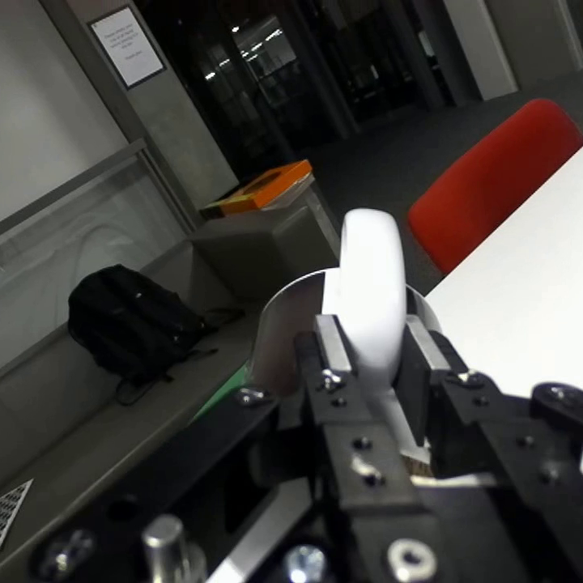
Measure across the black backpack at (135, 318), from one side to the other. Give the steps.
Physical size ≈ 34.6 cm
Edges: (97, 363), (163, 287)
Size in pixels = √((163 - 97)² + (363 - 287)²) = 101 px
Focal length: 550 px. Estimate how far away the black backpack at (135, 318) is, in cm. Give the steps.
Depth = focal length · physical size / size in pixels = 550 · 34.6 / 101 = 188.4 cm
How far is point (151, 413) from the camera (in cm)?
159.5
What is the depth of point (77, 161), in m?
2.58
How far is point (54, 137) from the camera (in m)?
2.53
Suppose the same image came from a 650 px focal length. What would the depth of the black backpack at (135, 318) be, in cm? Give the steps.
Depth = focal length · physical size / size in pixels = 650 · 34.6 / 101 = 222.7 cm
